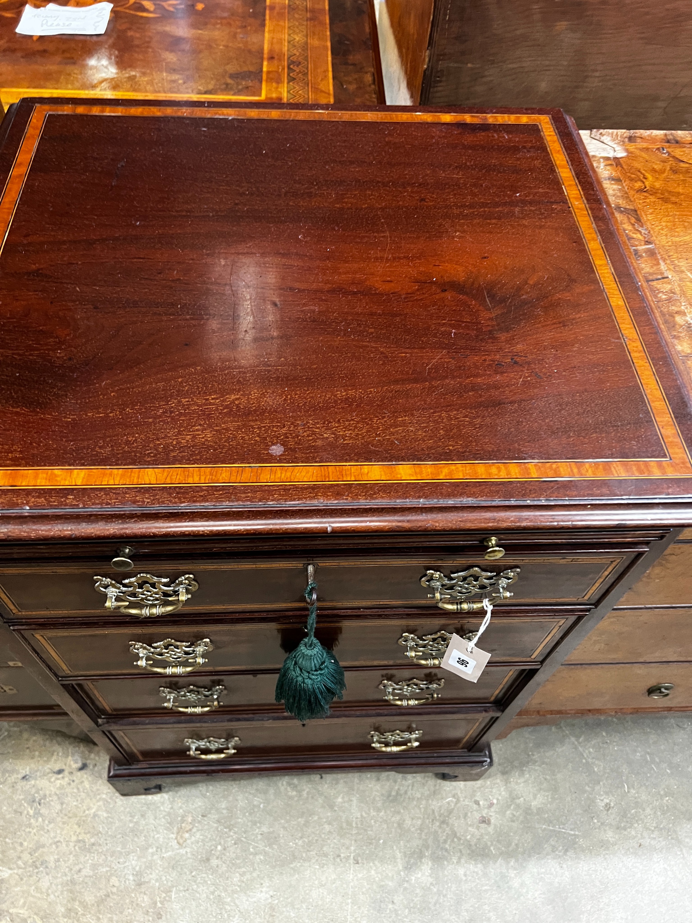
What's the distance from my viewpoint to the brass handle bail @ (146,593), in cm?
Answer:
Looking through the camera, the brass handle bail @ (146,593) is about 87.0 cm away.
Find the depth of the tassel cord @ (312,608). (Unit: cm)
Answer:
In this image, the depth of the tassel cord @ (312,608) is roughly 86.9 cm.
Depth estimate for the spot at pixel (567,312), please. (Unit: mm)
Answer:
The camera sees the spot at pixel (567,312) at a depth of 923 mm.
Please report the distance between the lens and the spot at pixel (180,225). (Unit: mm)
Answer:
Measured from the camera, the spot at pixel (180,225) is 963 mm away.
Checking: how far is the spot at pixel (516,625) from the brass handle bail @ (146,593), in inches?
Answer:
In the real scene, the spot at pixel (516,625) and the brass handle bail @ (146,593) are separated by 16.5 in, point to point.
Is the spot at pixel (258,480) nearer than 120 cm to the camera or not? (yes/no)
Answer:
Yes
